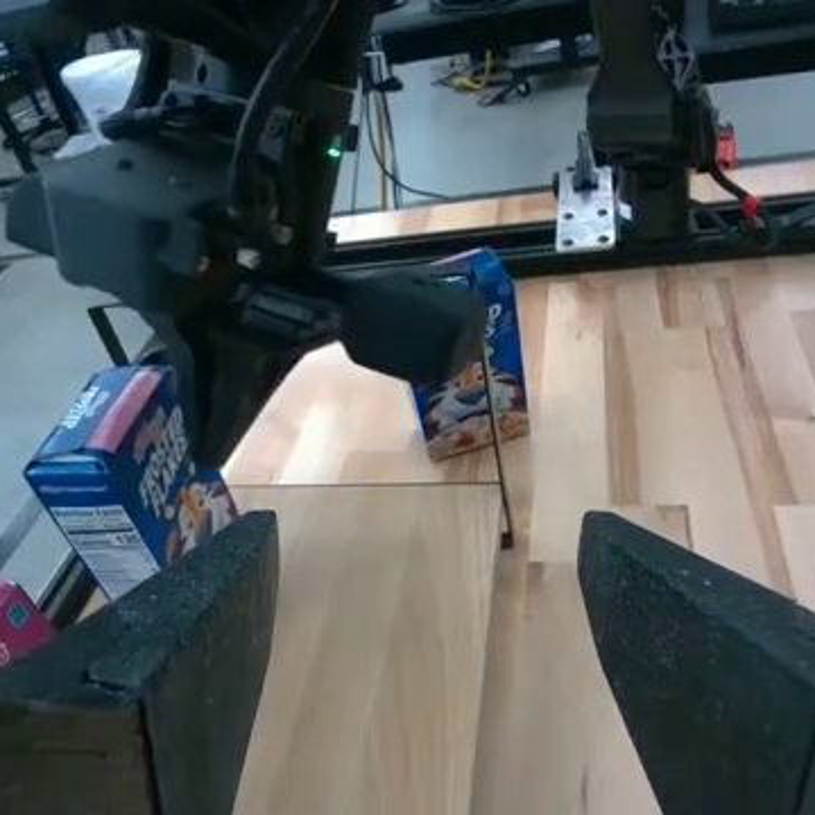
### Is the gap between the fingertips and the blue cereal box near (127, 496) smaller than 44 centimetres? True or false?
True.

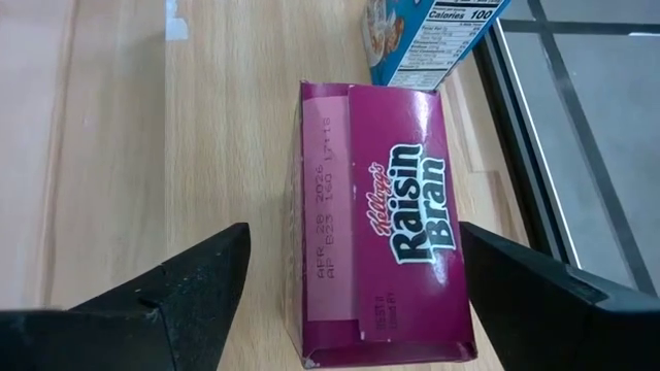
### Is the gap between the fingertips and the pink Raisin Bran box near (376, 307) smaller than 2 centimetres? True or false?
False.

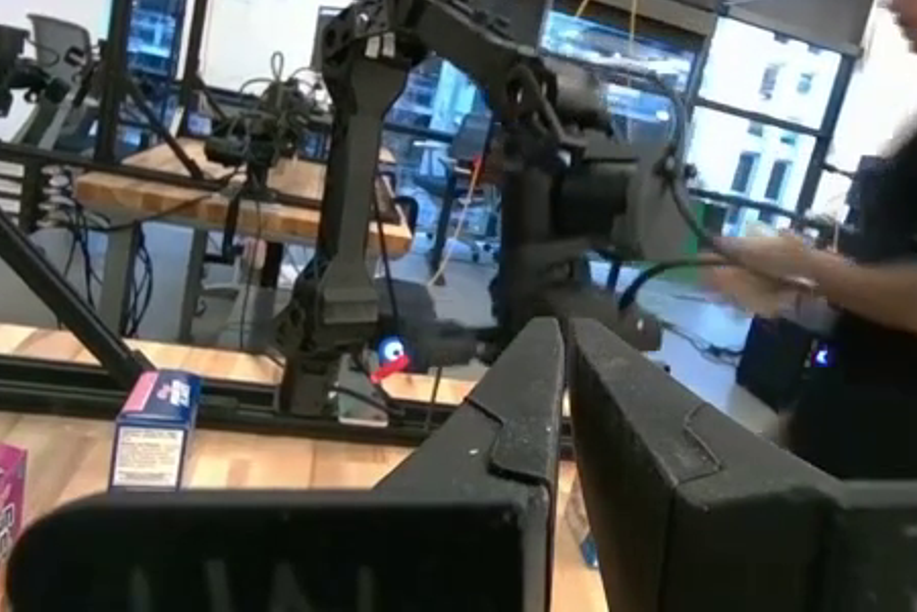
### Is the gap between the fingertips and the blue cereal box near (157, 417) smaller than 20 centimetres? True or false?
False.

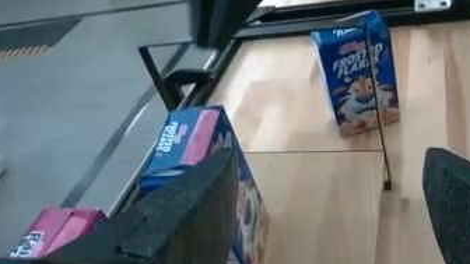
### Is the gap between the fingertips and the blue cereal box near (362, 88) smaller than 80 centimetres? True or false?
True.

